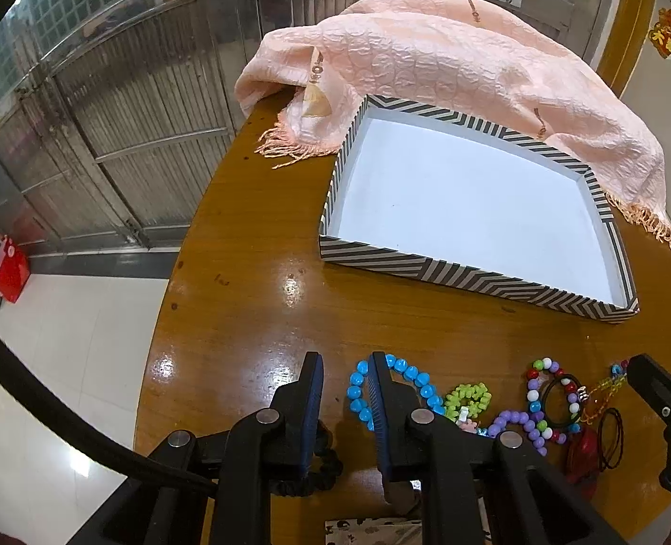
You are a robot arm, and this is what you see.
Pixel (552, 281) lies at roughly 22.5cm from the camera.
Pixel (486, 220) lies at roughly 25.7cm from the camera.
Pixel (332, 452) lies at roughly 16.0cm from the camera.
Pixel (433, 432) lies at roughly 6.7cm from the camera.
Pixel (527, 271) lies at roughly 23.0cm from the camera.
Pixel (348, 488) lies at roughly 15.3cm from the camera.
